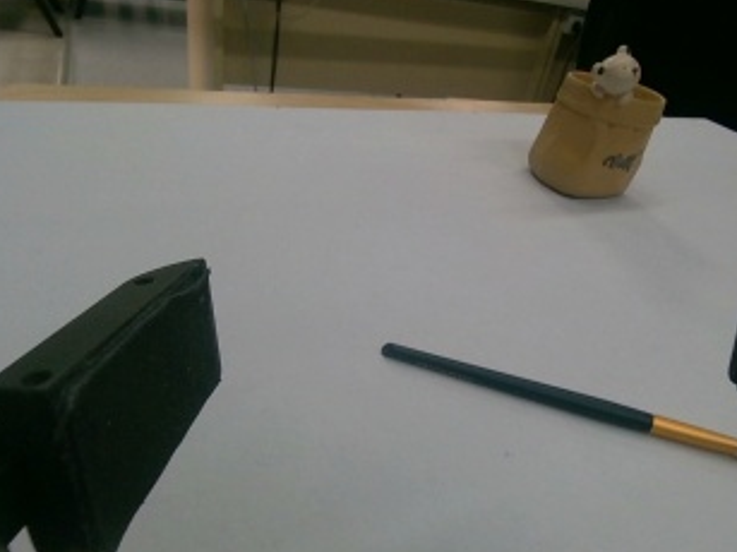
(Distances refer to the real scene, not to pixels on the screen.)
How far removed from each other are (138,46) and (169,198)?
3051 mm

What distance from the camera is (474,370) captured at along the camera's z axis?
8.14 inches

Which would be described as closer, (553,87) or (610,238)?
(610,238)

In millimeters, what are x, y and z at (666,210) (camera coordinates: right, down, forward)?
(234, -52, 388)

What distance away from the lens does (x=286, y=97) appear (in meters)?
0.509

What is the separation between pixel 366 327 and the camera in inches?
8.91

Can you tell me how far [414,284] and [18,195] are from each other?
19.6cm

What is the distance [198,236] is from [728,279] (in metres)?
0.316

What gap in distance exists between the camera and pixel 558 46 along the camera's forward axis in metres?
1.849

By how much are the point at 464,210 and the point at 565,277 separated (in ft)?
0.269

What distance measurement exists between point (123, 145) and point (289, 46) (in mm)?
1373

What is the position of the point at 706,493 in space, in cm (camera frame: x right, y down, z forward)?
(12.2, 7.9, 17.7)

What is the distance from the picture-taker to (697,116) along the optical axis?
1.120 metres

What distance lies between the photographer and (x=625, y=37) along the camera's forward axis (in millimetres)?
1365

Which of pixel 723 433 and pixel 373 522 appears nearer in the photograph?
pixel 373 522

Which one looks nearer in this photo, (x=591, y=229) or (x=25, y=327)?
(x=25, y=327)

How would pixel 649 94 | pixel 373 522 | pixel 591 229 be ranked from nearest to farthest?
pixel 373 522 < pixel 591 229 < pixel 649 94

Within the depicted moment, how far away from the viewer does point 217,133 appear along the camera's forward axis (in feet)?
1.224

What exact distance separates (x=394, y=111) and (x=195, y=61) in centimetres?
158.2

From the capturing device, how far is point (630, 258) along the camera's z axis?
0.315 m

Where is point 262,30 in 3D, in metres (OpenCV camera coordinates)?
(-0.295, -0.696, 1.498)

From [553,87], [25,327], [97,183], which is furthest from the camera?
[553,87]

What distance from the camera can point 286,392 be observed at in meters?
0.191
